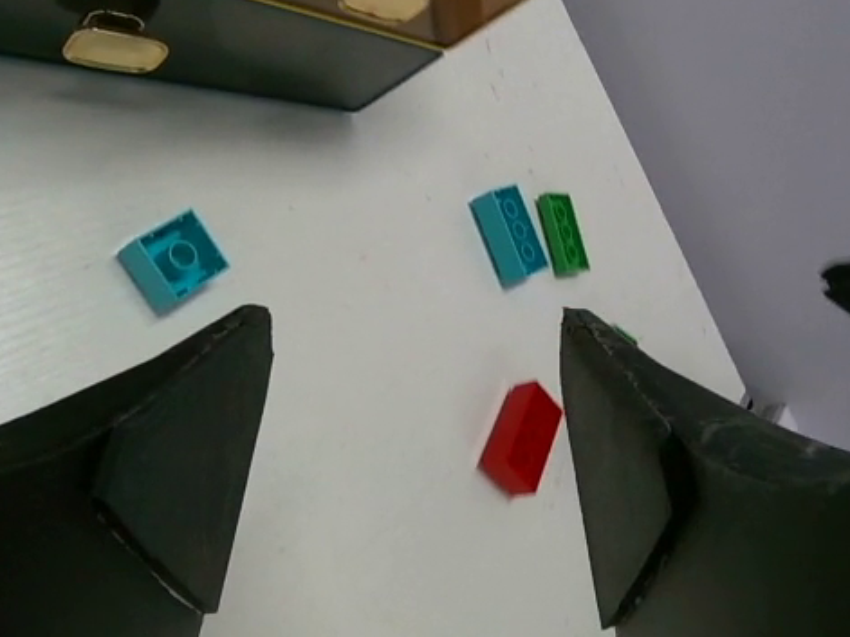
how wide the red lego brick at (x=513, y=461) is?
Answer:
about 3.7cm
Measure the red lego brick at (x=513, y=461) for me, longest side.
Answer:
about 6.5cm
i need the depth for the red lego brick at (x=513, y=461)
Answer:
about 41.8cm
